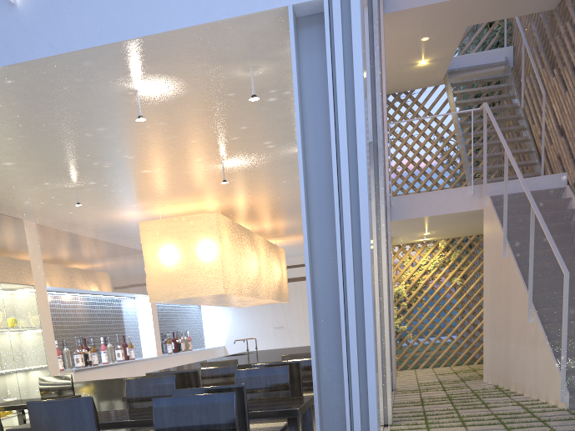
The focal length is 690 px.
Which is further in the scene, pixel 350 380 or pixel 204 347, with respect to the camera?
pixel 204 347

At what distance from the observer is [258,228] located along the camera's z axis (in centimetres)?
523

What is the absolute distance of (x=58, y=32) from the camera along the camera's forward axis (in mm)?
1979

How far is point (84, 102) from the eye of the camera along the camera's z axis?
233cm

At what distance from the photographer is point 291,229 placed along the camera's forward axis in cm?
551

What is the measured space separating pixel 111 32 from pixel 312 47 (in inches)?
18.8

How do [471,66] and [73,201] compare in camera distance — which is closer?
[73,201]

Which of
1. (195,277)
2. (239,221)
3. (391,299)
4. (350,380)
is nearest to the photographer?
(350,380)

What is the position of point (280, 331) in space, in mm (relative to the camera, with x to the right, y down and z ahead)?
(-54, 1117, 7456)

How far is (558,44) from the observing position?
5901 mm

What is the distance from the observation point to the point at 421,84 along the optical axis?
750 centimetres

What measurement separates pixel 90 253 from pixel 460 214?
2756 mm

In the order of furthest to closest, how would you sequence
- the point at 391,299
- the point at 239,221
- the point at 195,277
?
1. the point at 391,299
2. the point at 239,221
3. the point at 195,277

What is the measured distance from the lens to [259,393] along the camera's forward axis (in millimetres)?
2367

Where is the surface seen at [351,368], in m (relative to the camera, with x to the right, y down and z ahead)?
(0.17, 0.36, 1.76)

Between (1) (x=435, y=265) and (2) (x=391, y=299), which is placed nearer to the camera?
(2) (x=391, y=299)

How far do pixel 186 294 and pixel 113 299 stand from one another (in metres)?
1.55

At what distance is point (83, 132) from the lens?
8.52 ft

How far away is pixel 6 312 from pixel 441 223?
12.3ft

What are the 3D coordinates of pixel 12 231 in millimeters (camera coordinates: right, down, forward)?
(-1422, 60, 3813)

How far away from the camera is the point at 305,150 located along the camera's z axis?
6.28ft

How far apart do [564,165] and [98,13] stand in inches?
171

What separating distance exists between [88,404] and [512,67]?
251 inches
